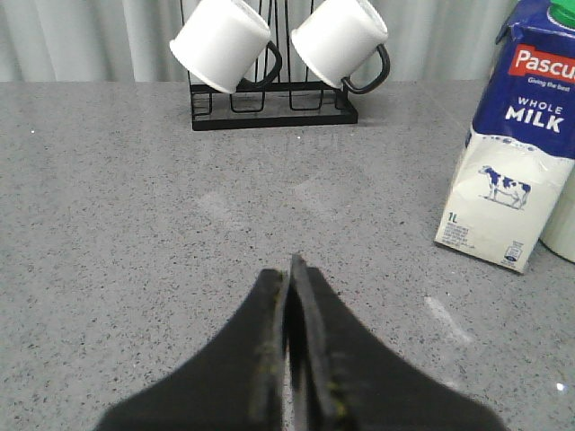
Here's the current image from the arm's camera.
Is point (151, 274) in excess of 80 centimeters from the lens? Write 1 for yes and 0 for no. Answer: 0
If I'm looking through this camera, how far away is point (422, 94)? Answer: ~71.5 centimeters
Is point (143, 271) in front of point (443, 400), as seen from the camera? Write 1 for yes and 0 for no. Answer: 0
Tell me if point (386, 222) is farther away than point (203, 369). Write 1 for yes and 0 for no. Answer: 1
What distance separates point (275, 72) from the camera? Answer: ~56.2 centimeters
So how far is point (275, 72) from point (443, 400)? Answer: ~53.5 centimeters
In the actual world, point (386, 222) is how far from point (203, 369)? Answer: ~37.3 centimeters
